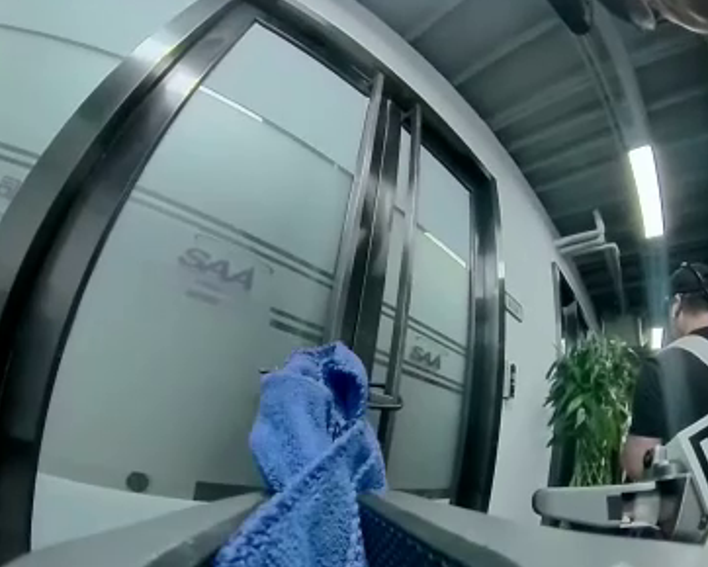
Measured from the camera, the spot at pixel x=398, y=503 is 82 millimeters away.
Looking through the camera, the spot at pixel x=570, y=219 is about 3178 millimeters away.
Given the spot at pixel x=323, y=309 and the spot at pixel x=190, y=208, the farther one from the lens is the spot at pixel x=323, y=309.
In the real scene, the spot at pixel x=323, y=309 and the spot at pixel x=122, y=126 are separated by 740 millimeters, point to point.
